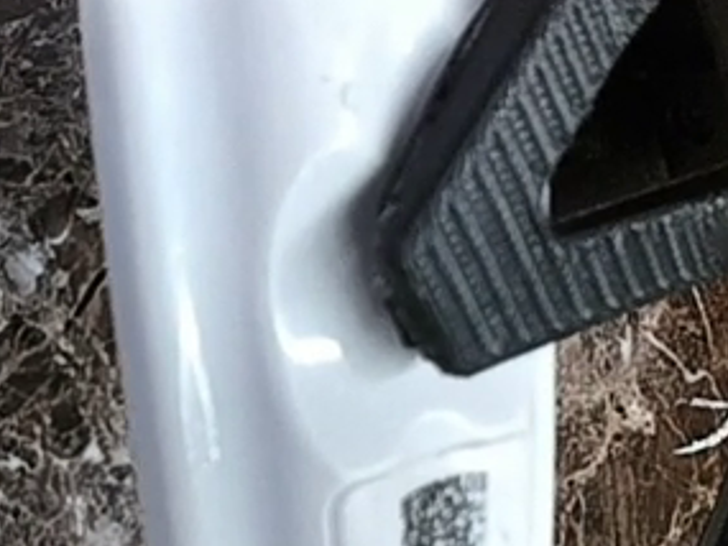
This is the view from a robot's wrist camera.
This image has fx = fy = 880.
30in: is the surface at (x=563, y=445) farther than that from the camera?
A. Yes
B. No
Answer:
B. No
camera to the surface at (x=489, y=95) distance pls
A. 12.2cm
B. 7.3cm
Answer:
B. 7.3cm
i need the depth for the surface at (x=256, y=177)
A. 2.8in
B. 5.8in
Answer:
A. 2.8in
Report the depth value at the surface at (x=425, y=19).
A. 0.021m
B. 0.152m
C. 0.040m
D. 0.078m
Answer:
D. 0.078m
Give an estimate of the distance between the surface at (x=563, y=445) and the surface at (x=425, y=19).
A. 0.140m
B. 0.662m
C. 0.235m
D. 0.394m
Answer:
C. 0.235m
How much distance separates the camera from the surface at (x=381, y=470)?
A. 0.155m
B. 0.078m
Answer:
B. 0.078m
